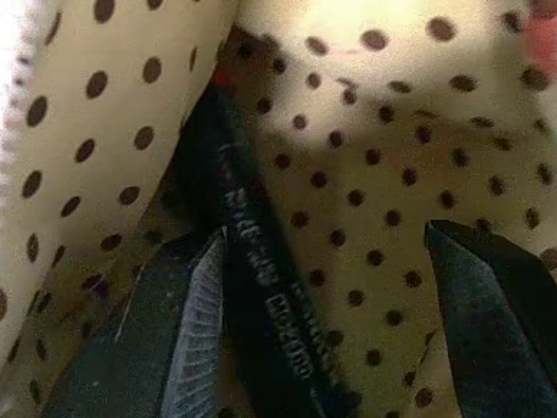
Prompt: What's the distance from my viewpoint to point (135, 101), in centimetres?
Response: 7.8

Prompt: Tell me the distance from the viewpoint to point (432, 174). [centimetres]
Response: 11.7

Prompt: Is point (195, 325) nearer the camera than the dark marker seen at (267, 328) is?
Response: yes

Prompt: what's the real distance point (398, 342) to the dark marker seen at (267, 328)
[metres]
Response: 0.028

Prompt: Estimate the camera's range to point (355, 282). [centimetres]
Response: 12.0

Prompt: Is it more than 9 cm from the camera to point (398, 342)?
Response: yes

